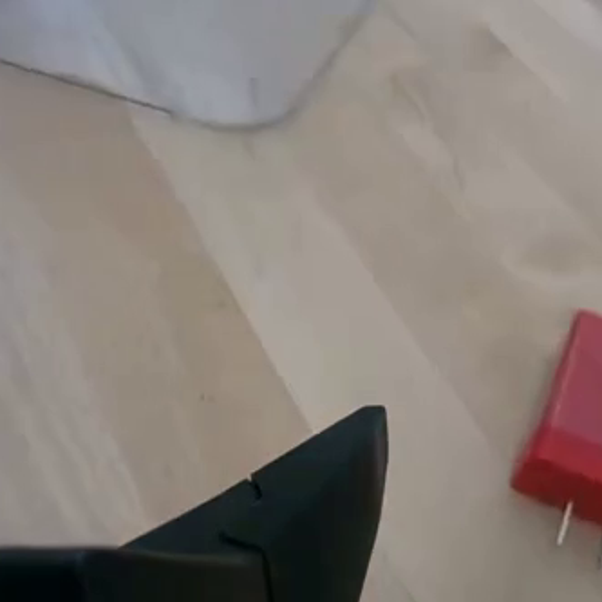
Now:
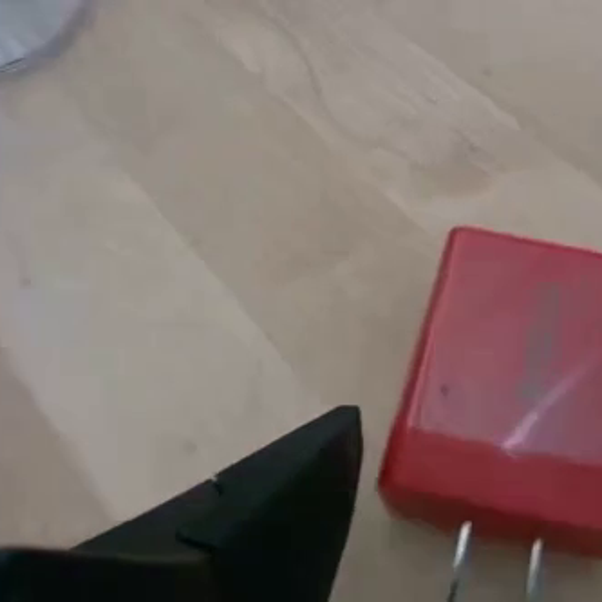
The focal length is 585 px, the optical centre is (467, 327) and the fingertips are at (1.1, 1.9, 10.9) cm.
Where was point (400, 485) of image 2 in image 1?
[543, 460]
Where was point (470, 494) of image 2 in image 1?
[587, 472]
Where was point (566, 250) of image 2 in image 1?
out of view
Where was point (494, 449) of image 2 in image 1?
[601, 448]
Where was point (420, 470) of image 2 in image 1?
[555, 453]
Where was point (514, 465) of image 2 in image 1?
out of view
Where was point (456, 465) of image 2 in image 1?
[578, 451]
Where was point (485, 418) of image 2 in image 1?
[594, 426]
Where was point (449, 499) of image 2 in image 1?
[572, 474]
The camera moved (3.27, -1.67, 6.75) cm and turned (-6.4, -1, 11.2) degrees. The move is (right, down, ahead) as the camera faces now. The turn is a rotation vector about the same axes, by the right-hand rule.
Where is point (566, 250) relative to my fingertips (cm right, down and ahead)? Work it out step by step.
In image 1: out of view, so can't triangulate
Depth ≈ 11.2 cm
Right of the camera = (x − centre x) × depth / focal length = (566 − 467) × 11.2 / 585 = 1.9 cm
Down from the camera = (y − centre y) × depth / focal length = (250 − 327) × 11.2 / 585 = -1.5 cm
Offset = (right, down, depth) − fingertips = (1.9, -1.5, 11.2) − (1.1, 1.9, 10.9) = (0.8, -3.4, 0.3) cm
Would the fingertips close on that exact spot? no
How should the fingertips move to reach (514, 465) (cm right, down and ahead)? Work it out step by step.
In image 1: out of view, so can't triangulate
Depth ≈ 9.4 cm
Right of the camera = (x − centre x) × depth / focal length = (514 − 467) × 9.4 / 585 = 0.8 cm
Down from the camera = (y − centre y) × depth / focal length = (465 − 327) × 9.4 / 585 = 2.2 cm
Offset = (right, down, depth) − fingertips = (0.8, 2.2, 9.4) − (1.1, 1.9, 10.9) = (-0.3, 0.3, -1.5) cm
Would the fingertips close on that exact spot? yes
